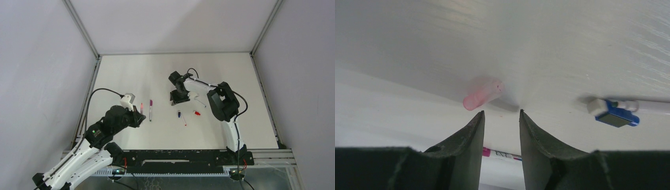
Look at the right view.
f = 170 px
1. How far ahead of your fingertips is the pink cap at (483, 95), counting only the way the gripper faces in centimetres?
0.5 cm
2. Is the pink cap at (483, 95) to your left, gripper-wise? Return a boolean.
true
